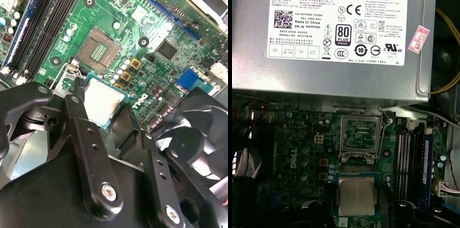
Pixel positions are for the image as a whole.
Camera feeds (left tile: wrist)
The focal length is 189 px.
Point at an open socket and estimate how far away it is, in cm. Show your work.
Location: (99, 47)
Opposite edges: (89, 67), (108, 37)
Size in pixels = √((108 − 89)² + (67 − 37)²) = 36 px
True size ≈ 4.0 cm
Distance from the camera = focal length × true size ÷ size in pixels = 189 × 4.0 ÷ 36 = 21.0 cm
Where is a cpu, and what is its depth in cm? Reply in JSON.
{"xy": [103, 99], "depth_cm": 15.0}
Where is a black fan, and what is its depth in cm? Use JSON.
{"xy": [202, 143], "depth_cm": 15.5}
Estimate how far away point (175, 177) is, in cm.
11.0
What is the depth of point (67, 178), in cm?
6.7
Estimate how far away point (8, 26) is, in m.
0.207
